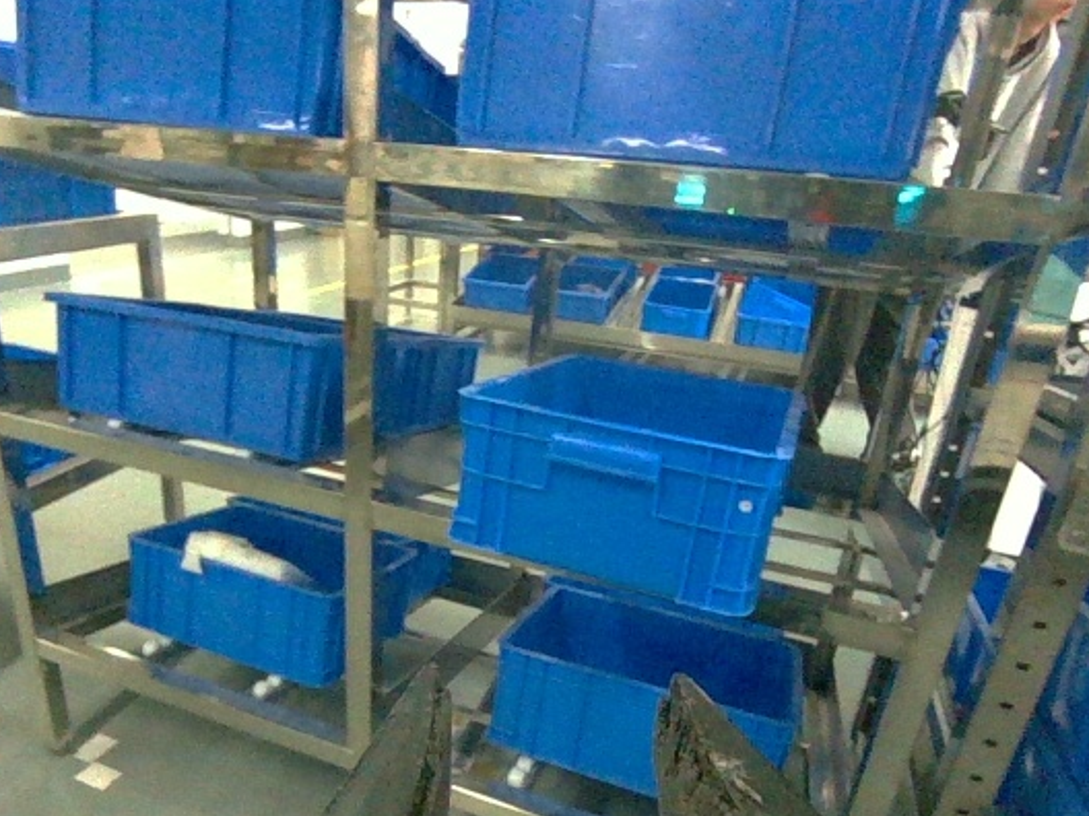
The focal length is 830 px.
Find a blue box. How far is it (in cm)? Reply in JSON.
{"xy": [640, 77], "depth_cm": 76.5}
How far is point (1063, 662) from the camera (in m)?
0.94
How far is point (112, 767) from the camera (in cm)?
151.3
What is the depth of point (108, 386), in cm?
120.0
